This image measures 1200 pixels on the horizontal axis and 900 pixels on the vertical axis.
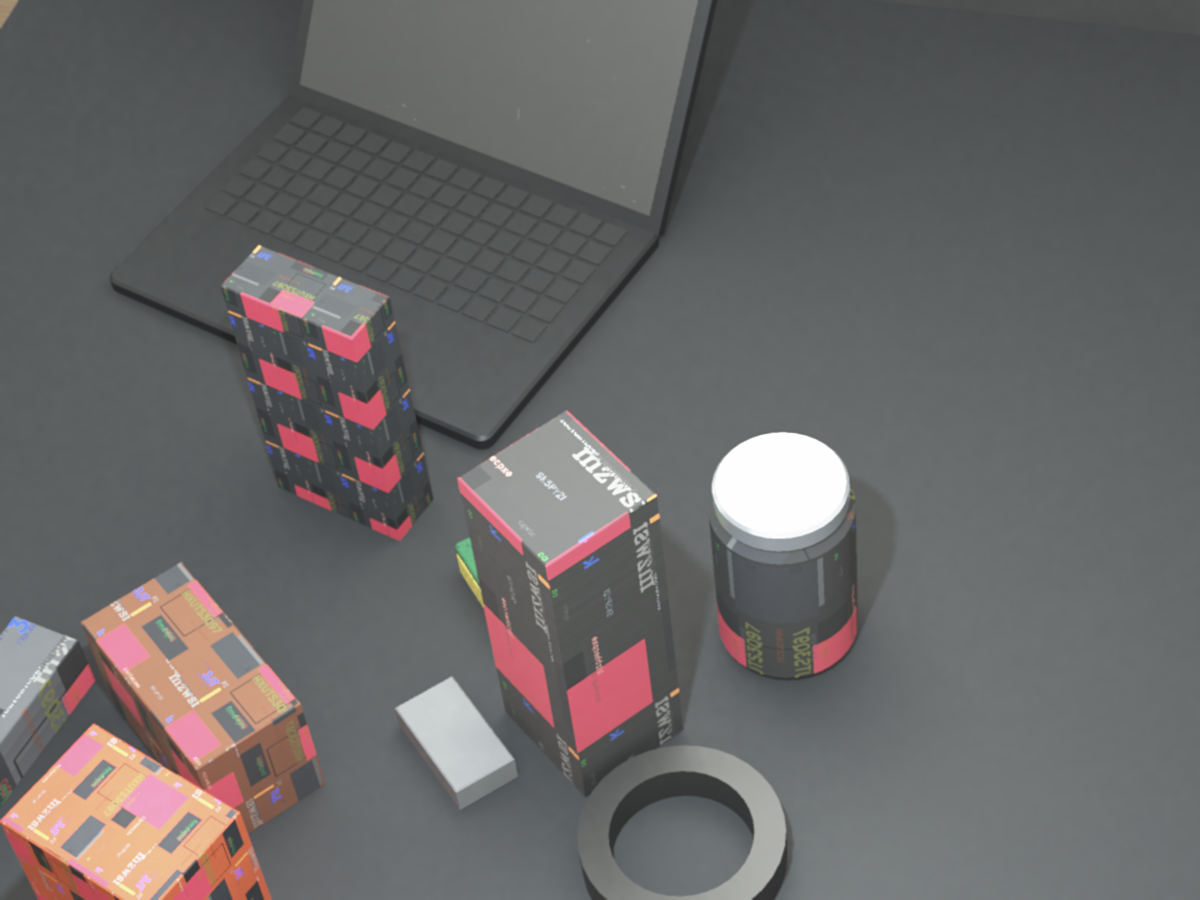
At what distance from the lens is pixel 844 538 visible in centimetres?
132.2

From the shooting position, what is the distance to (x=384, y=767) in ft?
4.531

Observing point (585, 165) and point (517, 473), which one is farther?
point (585, 165)

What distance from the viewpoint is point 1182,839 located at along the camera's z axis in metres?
1.307

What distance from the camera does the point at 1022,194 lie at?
5.341ft

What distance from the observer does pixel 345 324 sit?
1361mm

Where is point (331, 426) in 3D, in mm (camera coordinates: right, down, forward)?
(-153, -13, 1432)

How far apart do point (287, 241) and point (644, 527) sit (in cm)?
49.5

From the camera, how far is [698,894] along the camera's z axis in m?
1.284

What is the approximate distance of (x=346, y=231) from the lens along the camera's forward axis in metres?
1.643

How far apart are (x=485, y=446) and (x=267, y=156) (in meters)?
0.305

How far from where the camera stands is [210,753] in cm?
130.3

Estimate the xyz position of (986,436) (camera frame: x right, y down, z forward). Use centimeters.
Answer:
(23.0, -0.8, 149.7)

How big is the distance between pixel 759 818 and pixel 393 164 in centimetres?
57.7

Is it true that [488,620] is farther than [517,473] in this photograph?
Yes

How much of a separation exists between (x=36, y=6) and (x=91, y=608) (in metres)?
0.573

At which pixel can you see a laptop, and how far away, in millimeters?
(454, 183), 1664 millimeters

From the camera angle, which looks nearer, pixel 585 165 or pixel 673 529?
pixel 673 529
